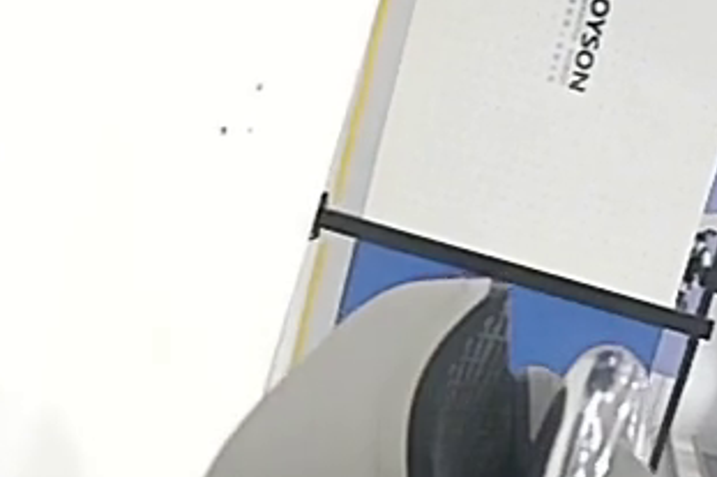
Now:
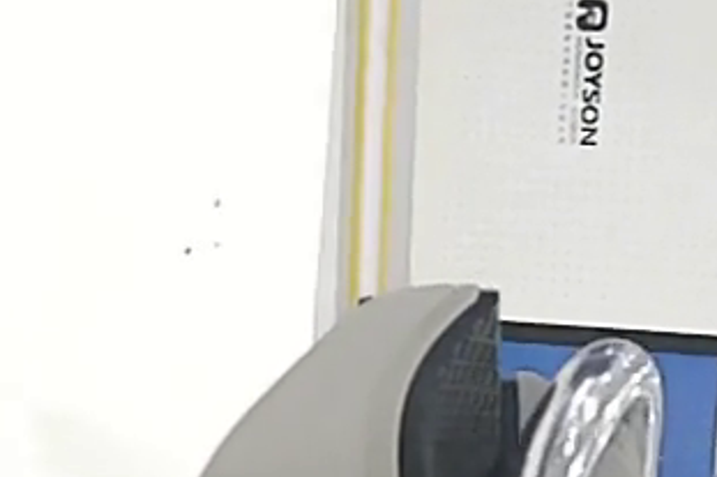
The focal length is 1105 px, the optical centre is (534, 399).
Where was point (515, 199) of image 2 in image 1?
[493, 127]
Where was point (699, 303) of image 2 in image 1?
[647, 268]
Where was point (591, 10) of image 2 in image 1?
out of view
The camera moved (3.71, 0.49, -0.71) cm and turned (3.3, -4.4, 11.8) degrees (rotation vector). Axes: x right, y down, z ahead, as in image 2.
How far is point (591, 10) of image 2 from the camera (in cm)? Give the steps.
Same point in image 1: out of view, so can't triangulate
Estimated depth ~ 300.2 cm
